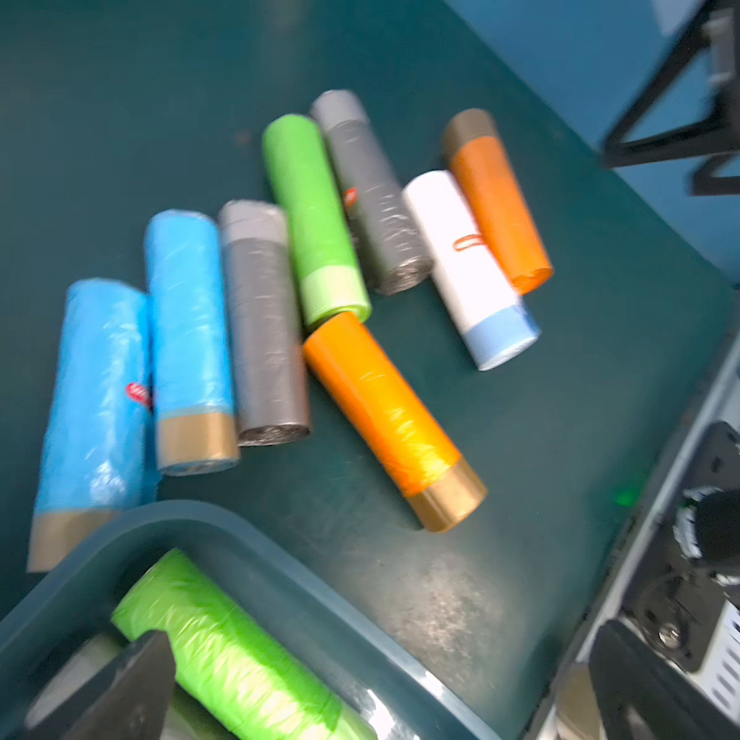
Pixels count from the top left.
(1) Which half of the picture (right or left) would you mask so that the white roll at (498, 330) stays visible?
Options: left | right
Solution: left
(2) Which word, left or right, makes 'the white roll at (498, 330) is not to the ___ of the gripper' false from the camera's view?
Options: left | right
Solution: right
